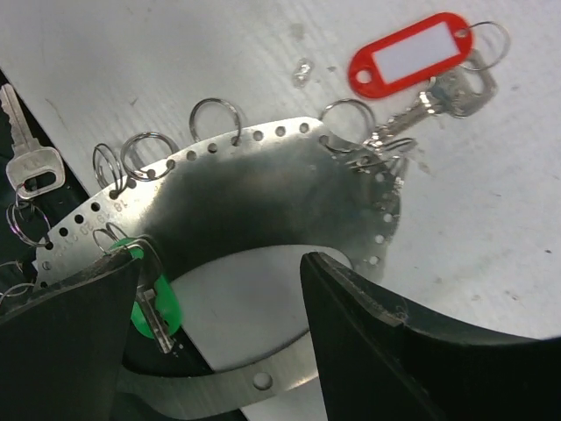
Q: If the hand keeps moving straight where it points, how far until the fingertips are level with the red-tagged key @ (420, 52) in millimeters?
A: ~63 mm.
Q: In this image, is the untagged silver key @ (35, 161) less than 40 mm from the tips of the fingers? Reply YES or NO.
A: NO.
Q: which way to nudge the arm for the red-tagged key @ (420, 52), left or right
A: Right.
